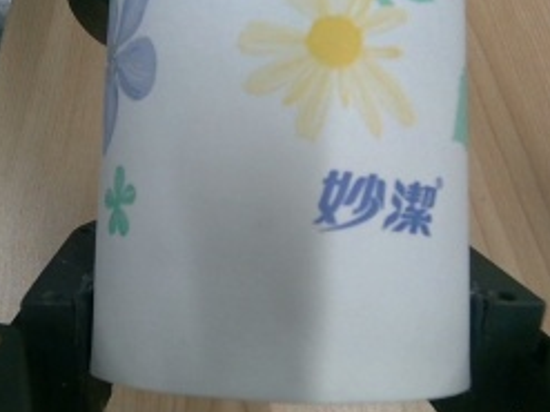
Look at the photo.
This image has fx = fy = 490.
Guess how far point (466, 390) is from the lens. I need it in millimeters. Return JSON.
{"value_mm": 75}
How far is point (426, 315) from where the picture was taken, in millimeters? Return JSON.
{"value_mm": 64}
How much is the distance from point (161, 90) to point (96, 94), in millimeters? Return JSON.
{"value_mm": 161}
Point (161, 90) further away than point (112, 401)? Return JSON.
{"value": false}
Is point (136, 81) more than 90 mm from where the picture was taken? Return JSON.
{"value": false}
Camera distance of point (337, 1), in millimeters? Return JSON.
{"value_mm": 62}
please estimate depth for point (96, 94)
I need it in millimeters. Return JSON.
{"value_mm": 206}
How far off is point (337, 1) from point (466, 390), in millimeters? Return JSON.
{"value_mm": 59}
